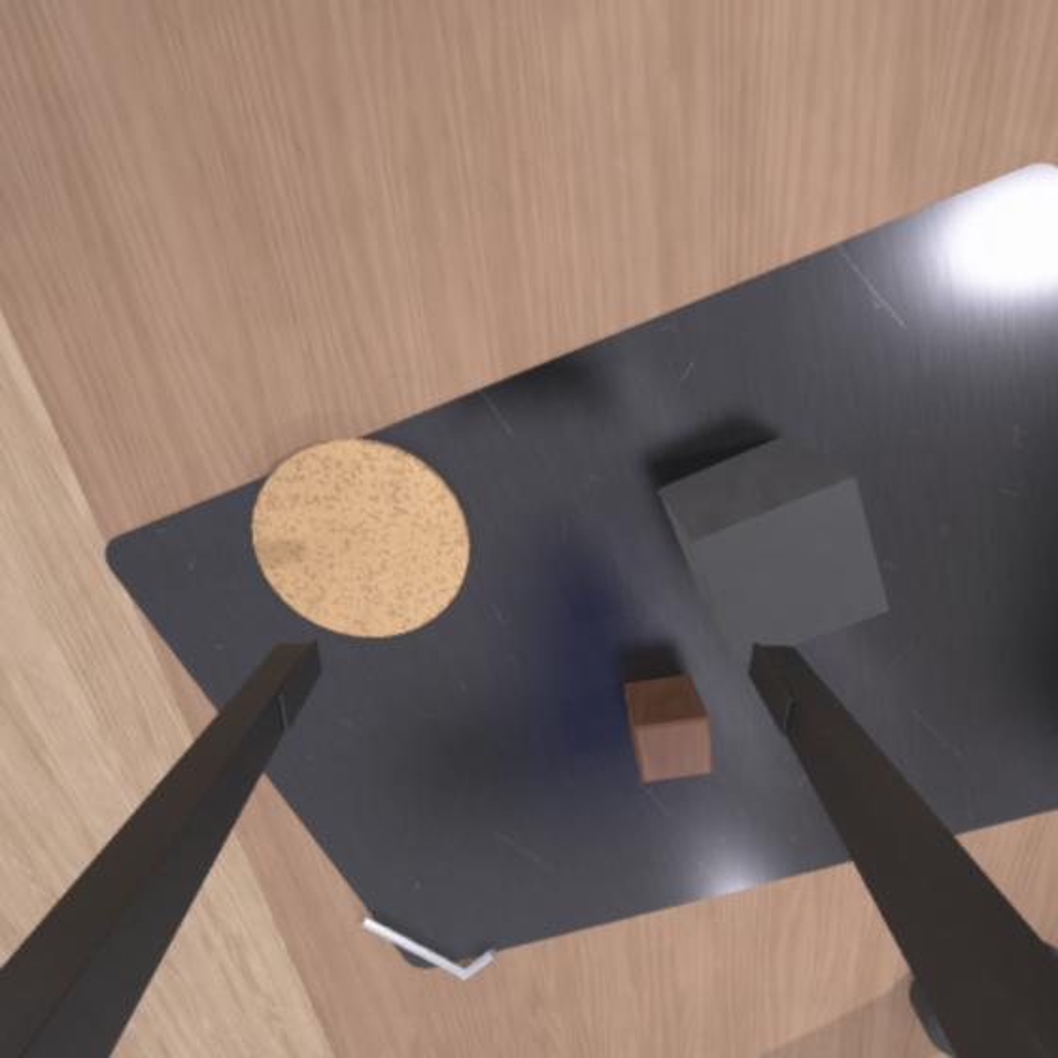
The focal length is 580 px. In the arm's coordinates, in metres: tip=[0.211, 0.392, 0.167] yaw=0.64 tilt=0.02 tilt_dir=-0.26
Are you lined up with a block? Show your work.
Block: pixel (669, 728)
Spot straight below the gripper: (531, 473)
Gap right in the picture ≈ 0.056 m
Gap up in the picture ≈ -0.098 m
Picture right, in the arm's axes = (cos(yaw), sin(yaw)) = (cos(0.64), sin(0.64)) = (0.802, 0.597)
Picture up, in the arm's axes = (-sin(yaw), cos(yaw)) = (-0.597, 0.802)
Move = gap right × picture right + gap up × picture up = 0.056 × (0.802, 0.597) + (-0.098) × (-0.597, 0.802) = (0.103, -0.045) m
Goal = tip + move = (0.211, 0.392) + (0.103, -0.045) = (0.314, 0.347) m
Distance to move = √(0.103² + (-0.045)²) = 0.112 m
Lined up (within 0.02 m)? 0.112 ≥ 0.02, so no
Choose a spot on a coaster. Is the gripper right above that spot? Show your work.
Coaster: pixel (361, 537)
Spot straight below the gripper: (531, 473)
Gap right in the picture ≈ -0.067 m
Gap up in the picture ≈ -0.025 m
Picture right, in the arm's axes = (cos(yaw), sin(yaw)) = (cos(0.64), sin(0.64)) = (0.802, 0.597)
Picture up, in the arm's axes = (-sin(yaw), cos(yaw)) = (-0.597, 0.802)
Move = gap right × picture right + gap up × picture up = -0.067 × (0.802, 0.597) + (-0.025) × (-0.597, 0.802) = (-0.039, -0.060) m
Goal = tip + move = (0.211, 0.392) + (-0.039, -0.060) = (0.172, 0.332) m
Distance to move = √((-0.039)² + (-0.060)²) = 0.072 m
Lined up (within 0.02 m)? 0.072 ≥ 0.02, so no
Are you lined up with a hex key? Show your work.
Hex key: pixel (426, 951)
Spot straight below the gripper: (531, 473)
Gap right in the picture ≈ -0.060 m
Gap up in the picture ≈ -0.283 m
Picture right, in the arm's axes = (cos(yaw), sin(yaw)) = (cos(0.64), sin(0.64)) = (0.802, 0.597)
Picture up, in the arm's axes = (-sin(yaw), cos(yaw)) = (-0.597, 0.802)
Move = gap right × picture right + gap up × picture up = -0.060 × (0.802, 0.597) + (-0.283) × (-0.597, 0.802) = (0.121, -0.263) m
Goal = tip + move = (0.211, 0.392) + (0.121, -0.263) = (0.332, 0.129) m
Distance to move = √(0.121² + (-0.263)²) = 0.289 m
Lined up (within 0.02 m)? 0.289 ≥ 0.02, so no
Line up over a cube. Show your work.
Cube: pixel (777, 546)
Spot straight below the gripper: (531, 473)
Gap right in the picture ≈ 0.076 m
Gap up in the picture ≈ -0.008 m
Picture right, in the arm's axes = (cos(yaw), sin(yaw)) = (cos(0.64), sin(0.64)) = (0.802, 0.597)
Picture up, in the arm's axes = (-sin(yaw), cos(yaw)) = (-0.597, 0.802)
Move = gap right × picture right + gap up × picture up = 0.076 × (0.802, 0.597) + (-0.008) × (-0.597, 0.802) = (0.066, 0.039) m
Goal = tip + move = (0.211, 0.392) + (0.066, 0.039) = (0.277, 0.431) m
Distance to move = √(0.066² + 0.039²) = 0.077 m
Lined up to begin with (within 0.02 m)? 0.077 ≥ 0.02, so no
